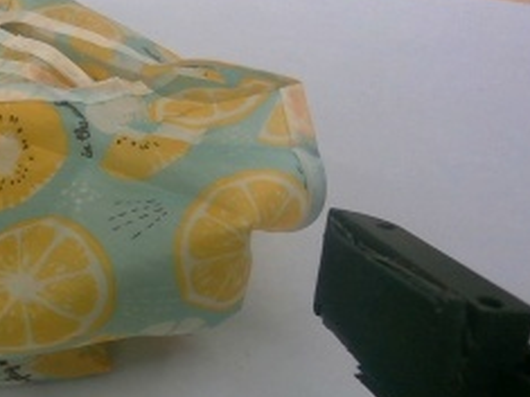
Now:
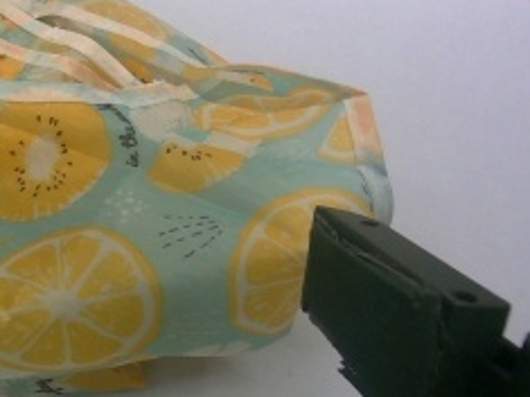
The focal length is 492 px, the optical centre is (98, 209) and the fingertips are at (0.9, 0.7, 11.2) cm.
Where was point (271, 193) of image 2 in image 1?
[213, 176]
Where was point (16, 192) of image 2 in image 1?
out of view
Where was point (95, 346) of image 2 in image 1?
[54, 325]
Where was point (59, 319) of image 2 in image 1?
[19, 300]
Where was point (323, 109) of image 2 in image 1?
[262, 97]
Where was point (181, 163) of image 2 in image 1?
[131, 153]
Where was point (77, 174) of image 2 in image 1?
[38, 168]
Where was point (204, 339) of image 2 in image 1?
[157, 316]
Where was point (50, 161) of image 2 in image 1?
[13, 156]
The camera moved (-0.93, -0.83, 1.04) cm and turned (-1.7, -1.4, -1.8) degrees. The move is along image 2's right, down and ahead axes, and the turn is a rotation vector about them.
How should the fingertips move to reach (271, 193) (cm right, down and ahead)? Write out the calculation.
Same point in image 1: (213, 176)
Lens distortion: small
Corrected for the turn = (213, 176) rotated by (1.7, 1.4, 1.8) degrees = (227, 165)
Disparity in x = 227 - 271 = -44 px
Pixels from centre = 227 - 98 = 129 px
Depth = (focal length · move right - pixels from centre · move ahead) / disparity = (492 · (-0.93) - 129 · 1.04) / (-44) = (-457.56 - 134.16) / (-44) = -591.72 / (-44) = 13.4 cm
Right of the camera = (x - centre x) · depth / focal length = (271 - 98) · 13.4 / 492 = 4.7 cm
Down from the camera = (y - centre y) · depth / focal length = (193 - 209) · 13.4 / 492 = -0.4 cm
From the fingertips = (right, down, depth) - fingertips = (4.7, -0.4, 13.4) - (0.9, 0.7, 11.2) = (3.8, -1.1, 2.2) cm
Would closing now pinch that exact spot? no
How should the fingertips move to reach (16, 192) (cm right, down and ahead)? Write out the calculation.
Same point in image 1: out of view, so can't triangulate
Depth by eye ≈ 15.1 cm
Right of the camera = (x - centre x) · depth / focal length = (16 - 98) · 15.1 / 492 = -2.5 cm
Down from the camera = (y - centre y) · depth / focal length = (192 - 209) · 15.1 / 492 = -0.5 cm
From the fingertips = (right, down, depth) - fingertips = (-2.5, -0.5, 15.1) - (0.9, 0.7, 11.2) = (-3.4, -1.2, 3.9) cm
Would closing now pinch that exact spot? no
